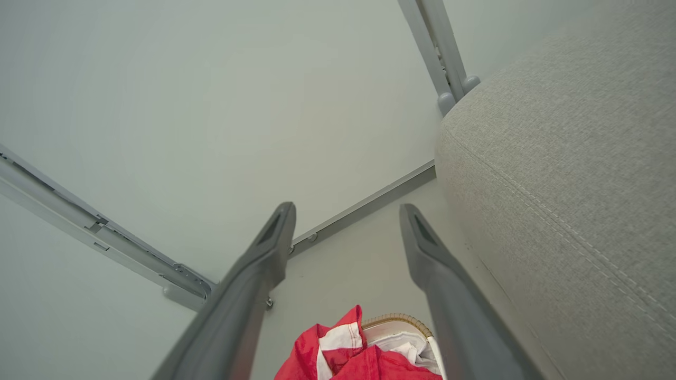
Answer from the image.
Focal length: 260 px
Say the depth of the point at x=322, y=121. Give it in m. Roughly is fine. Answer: Approx. 0.64 m
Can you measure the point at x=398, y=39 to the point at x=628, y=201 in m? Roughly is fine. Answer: Approx. 0.53 m
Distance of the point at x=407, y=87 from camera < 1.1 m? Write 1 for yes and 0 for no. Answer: 1
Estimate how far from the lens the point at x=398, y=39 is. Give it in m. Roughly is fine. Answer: Approx. 0.55 m
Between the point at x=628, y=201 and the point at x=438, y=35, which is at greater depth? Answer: The point at x=438, y=35
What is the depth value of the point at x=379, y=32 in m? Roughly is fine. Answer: Approx. 0.54 m
